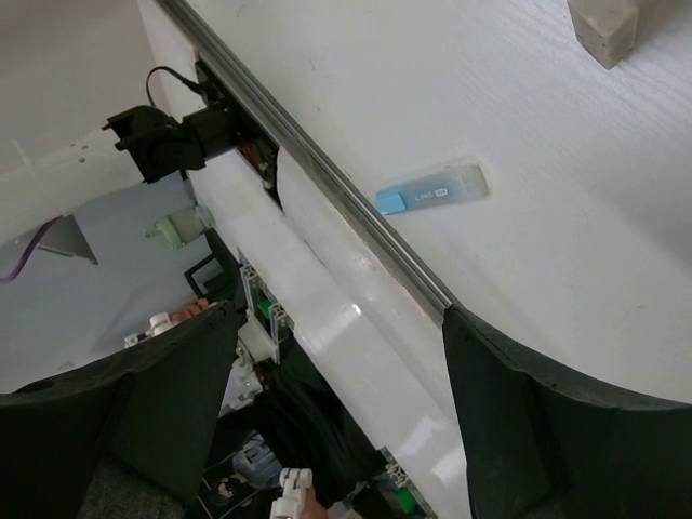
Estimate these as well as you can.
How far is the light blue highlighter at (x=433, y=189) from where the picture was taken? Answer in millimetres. 304 millimeters
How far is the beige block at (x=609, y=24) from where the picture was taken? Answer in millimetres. 135 millimeters
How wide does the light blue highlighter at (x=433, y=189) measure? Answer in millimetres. 24 millimeters
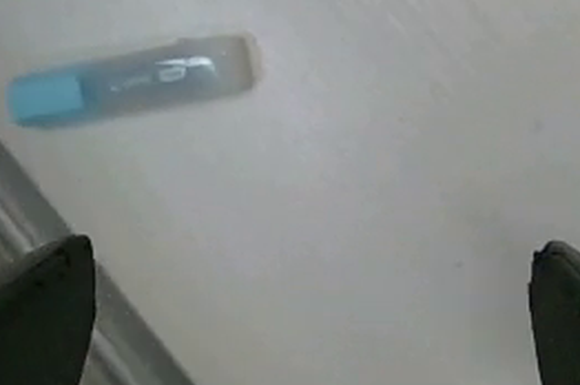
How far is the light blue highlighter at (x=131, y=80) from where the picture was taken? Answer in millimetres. 364 millimeters
